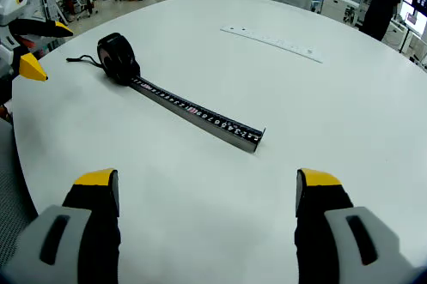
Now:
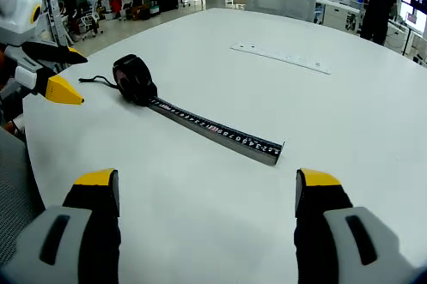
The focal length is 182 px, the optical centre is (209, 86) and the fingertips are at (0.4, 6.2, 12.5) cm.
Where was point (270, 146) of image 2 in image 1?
[250, 132]
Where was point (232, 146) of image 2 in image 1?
[212, 130]
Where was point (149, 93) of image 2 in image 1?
[132, 72]
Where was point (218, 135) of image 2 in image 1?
[198, 118]
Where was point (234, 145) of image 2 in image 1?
[214, 129]
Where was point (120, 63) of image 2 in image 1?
[104, 42]
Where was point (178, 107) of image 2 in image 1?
[159, 87]
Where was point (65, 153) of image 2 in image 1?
[49, 134]
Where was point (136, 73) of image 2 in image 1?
[118, 51]
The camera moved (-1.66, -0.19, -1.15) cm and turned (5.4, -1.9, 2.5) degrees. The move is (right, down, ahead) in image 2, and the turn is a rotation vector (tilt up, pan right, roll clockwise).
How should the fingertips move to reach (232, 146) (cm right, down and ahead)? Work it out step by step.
Match in image 1: (212, 130)
Lens distortion: too large to triangulate
Estimated depth ≈ 23.7 cm
Right of the camera ≈ 3.1 cm
Down from the camera ≈ 8.1 cm
Offset = (right, down, depth) - fingertips = (3.1, 8.1, 23.7) - (0.4, 6.2, 12.5) = (2.7, 1.9, 11.2) cm
Between the fingers? no
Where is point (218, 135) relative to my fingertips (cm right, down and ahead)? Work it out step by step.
Match in image 1: (198, 118)
Lens distortion: small
Corrected for the turn = (198, 118) rotated by (-5.4, 1.9, -2.5) degrees = (206, 136)
Disparity in x = 206 - 218 = -12 px
Pixels from centre = 206 - 209 = -3 px
Depth = (focal length × move right - pixels from centre × move ahead) / disparity = (182 × (-1.66) - (-3) × (-1.15)) / (-12) = (-302.12 - 3.45) / (-12) = -305.57 / (-12) = 25.5 cm
Right of the camera ≈ 1.3 cm
Down from the camera ≈ 7.1 cm
Offset = (right, down, depth) - fingertips = (1.3, 7.1, 25.5) - (0.4, 6.2, 12.5) = (0.9, 0.9, 13.0) cm
Between the fingers? no
